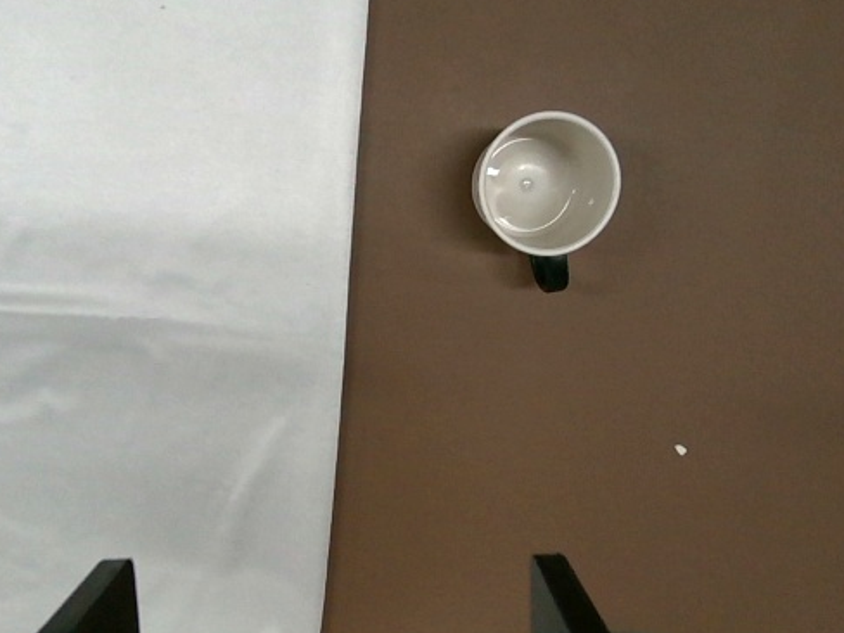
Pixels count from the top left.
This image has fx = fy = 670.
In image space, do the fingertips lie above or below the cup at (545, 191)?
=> Below.
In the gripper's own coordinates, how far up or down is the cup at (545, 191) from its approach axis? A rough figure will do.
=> Up 12 cm.
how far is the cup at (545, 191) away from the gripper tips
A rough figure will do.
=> Roughly 42 cm.
